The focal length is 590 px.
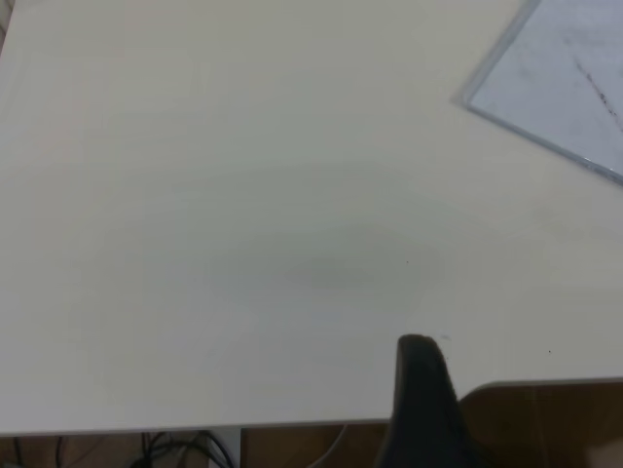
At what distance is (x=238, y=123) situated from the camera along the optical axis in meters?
0.566

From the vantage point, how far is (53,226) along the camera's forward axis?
20.55 inches

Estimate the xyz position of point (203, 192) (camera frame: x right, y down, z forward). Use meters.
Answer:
(-0.102, -0.044, 0.535)

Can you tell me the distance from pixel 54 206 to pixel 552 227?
1.422 ft

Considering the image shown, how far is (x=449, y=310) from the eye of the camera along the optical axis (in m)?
0.485

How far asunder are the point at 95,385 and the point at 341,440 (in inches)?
35.01

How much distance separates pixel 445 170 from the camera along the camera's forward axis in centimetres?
54.1

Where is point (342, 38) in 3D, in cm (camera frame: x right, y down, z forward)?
(2.4, -20.5, 60.7)

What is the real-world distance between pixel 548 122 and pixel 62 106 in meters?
0.459

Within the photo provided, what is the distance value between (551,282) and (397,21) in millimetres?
306

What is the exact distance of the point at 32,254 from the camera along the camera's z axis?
0.511 meters

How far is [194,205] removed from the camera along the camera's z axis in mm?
530

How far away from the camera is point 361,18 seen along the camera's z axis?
0.618 meters

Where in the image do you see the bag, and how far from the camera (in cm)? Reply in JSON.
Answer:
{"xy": [559, 88], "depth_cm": 57.5}

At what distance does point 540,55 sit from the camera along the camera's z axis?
0.592 m

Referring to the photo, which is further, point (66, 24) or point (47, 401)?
point (66, 24)
